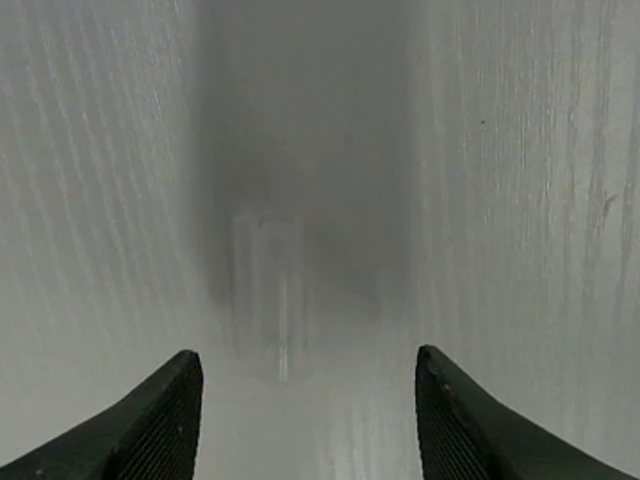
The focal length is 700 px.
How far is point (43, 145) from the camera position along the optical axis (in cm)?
14.4

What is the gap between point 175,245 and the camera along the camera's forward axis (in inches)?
6.04

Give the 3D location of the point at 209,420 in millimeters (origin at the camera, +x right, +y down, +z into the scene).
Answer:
(-29, 47, 180)

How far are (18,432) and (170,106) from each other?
0.355ft

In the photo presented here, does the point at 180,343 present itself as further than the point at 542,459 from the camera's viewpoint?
Yes

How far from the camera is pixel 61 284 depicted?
161mm

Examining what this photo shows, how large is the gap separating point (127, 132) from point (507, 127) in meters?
0.07

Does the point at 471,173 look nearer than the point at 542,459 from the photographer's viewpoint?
No

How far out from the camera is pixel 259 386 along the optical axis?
0.17 m

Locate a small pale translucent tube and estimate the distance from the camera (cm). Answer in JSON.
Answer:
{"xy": [268, 291], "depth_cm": 15.8}

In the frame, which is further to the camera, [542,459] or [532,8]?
[532,8]

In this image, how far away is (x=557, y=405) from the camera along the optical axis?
168 mm

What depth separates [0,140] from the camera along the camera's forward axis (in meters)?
0.14

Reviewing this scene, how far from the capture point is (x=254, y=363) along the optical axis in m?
0.17

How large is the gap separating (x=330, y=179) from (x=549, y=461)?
0.07 m

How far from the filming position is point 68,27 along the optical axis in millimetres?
131

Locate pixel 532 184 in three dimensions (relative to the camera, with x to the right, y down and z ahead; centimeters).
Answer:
(4.2, -1.1, 14.0)

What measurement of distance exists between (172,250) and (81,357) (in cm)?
4.2
